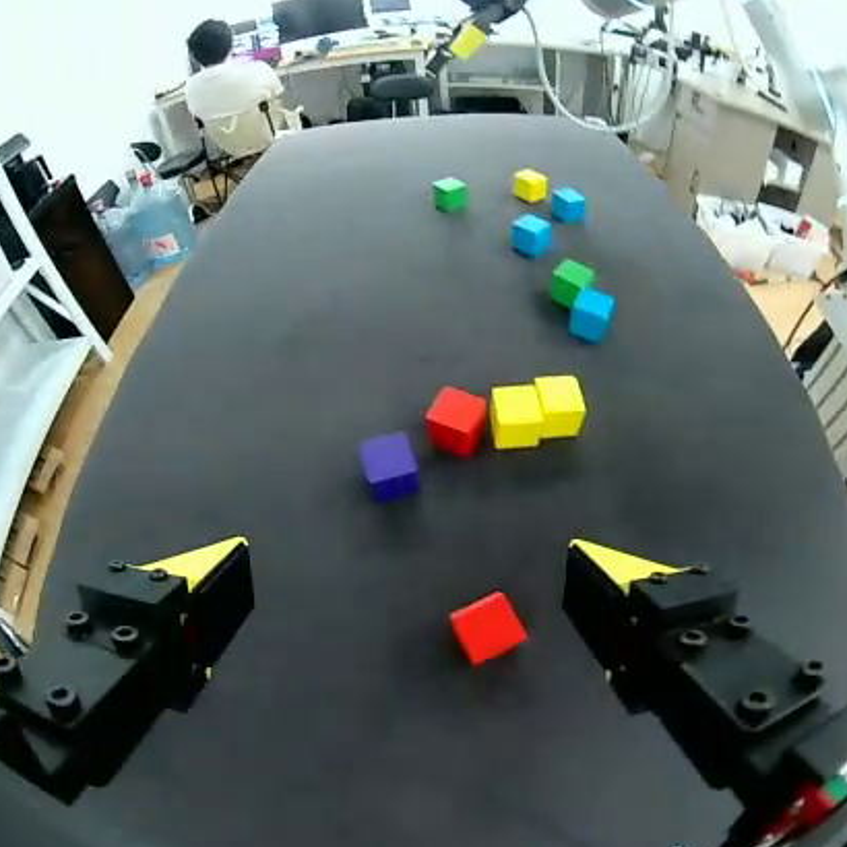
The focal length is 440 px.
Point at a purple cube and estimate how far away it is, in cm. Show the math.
Position in the image: (389, 459)
Edges: (380, 435), (399, 497)
Apparent span = √((399 - 380)² + (497 - 435)²) = 65 px
Real span ≈ 4.1 cm
Distance from the camera = focal length × real span / apparent span = 440 × 4.1 / 65 = 27.8 cm
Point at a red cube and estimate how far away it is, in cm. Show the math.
Position in the image: (457, 418)
Edges: (445, 451), (465, 390)
Apparent span = √((465 - 445)² + (451 - 390)²) = 64 px
Real span ≈ 4.3 cm
Distance from the camera = focal length × real span / apparent span = 440 × 4.3 / 64 = 29.6 cm
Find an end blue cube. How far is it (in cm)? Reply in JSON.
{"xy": [567, 201], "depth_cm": 45.2}
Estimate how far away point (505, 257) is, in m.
0.44
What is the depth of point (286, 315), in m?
0.41
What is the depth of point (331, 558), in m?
0.26
